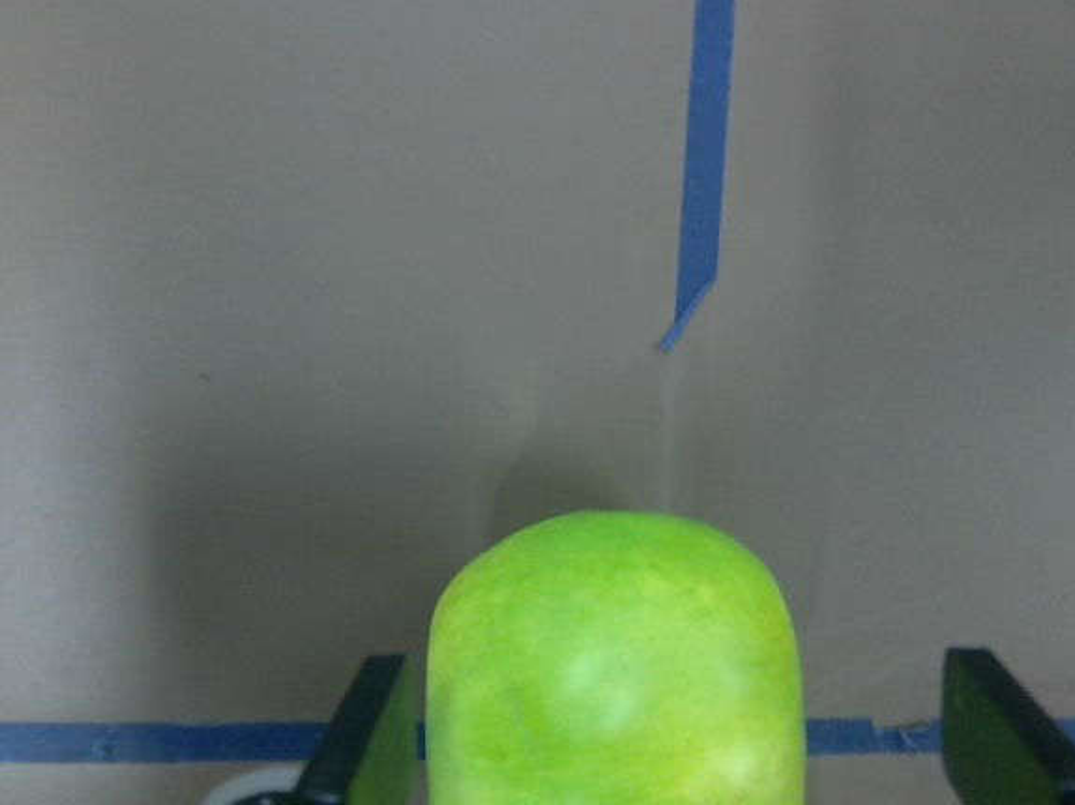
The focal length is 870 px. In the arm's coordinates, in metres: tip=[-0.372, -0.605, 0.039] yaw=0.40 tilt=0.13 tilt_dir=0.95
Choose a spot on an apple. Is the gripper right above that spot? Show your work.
Apple: pixel (618, 656)
Where the gripper would land: (671, 670)
Gap right in the picture ≈ -0.010 m
Gap up in the picture ≈ 0.005 m
Picture right, in the arm's axes = (cos(yaw), sin(yaw)) = (cos(0.40), sin(0.40)) = (0.921, 0.389)
Picture up, in the arm's axes = (-sin(yaw), cos(yaw)) = (-0.389, 0.921)
Move = gap right × picture right + gap up × picture up = -0.010 × (0.921, 0.389) + 0.005 × (-0.389, 0.921) = (-0.011, 0.001) m
Goal = tip + move = (-0.372, -0.605) + (-0.011, 0.001) = (-0.383, -0.604) m
Distance to move = √((-0.011)² + 0.001²) = 0.011 m
Lined up (within 0.02 m)? 0.011 < 0.02, so yes
